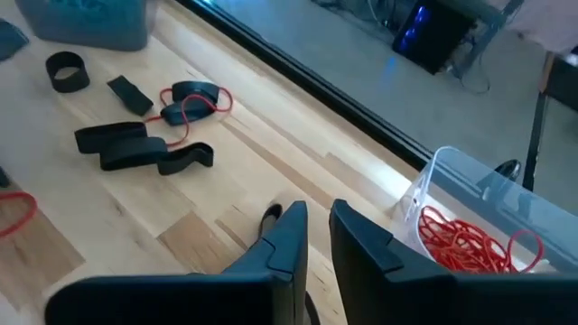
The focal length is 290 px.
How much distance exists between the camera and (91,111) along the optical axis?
0.979 feet

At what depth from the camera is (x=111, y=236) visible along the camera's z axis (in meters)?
0.230

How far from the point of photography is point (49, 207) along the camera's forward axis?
0.230 meters

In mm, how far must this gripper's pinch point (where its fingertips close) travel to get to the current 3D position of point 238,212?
178

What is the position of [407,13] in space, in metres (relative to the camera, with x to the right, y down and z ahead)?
(1.095, -1.447, 2.814)

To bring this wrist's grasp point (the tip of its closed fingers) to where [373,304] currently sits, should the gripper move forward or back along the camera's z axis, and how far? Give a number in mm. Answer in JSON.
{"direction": "back", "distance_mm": 46}

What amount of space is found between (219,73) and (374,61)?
2.233 meters

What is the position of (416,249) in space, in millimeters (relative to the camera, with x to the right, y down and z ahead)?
(92, 66, 221)

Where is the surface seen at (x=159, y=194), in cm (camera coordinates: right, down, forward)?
(-12.2, 2.9, 26.3)

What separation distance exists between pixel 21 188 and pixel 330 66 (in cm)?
212.0

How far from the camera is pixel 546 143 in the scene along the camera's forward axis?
2.302 metres

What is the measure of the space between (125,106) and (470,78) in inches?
119.54

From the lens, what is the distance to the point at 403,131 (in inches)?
74.73

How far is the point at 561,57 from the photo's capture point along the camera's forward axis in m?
3.511

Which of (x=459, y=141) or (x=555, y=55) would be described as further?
(x=555, y=55)

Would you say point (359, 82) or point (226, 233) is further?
point (359, 82)

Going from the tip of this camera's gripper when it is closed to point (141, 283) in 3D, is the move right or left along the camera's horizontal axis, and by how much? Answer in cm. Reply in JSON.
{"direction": "left", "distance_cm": 2.9}

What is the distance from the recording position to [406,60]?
256.0 centimetres

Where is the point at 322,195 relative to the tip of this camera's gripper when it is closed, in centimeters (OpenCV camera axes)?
(2.0, 1.6, 20.3)

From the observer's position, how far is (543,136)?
7.754 feet

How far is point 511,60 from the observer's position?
3225 millimetres

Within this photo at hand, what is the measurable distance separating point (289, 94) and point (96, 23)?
0.798 ft

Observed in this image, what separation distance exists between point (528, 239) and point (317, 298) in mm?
262

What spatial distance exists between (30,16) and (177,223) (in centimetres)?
29.7

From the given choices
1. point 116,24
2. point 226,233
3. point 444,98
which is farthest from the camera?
point 444,98

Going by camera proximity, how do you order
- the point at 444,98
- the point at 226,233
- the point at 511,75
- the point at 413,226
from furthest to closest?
the point at 511,75
the point at 444,98
the point at 226,233
the point at 413,226

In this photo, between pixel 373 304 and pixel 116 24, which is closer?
pixel 373 304
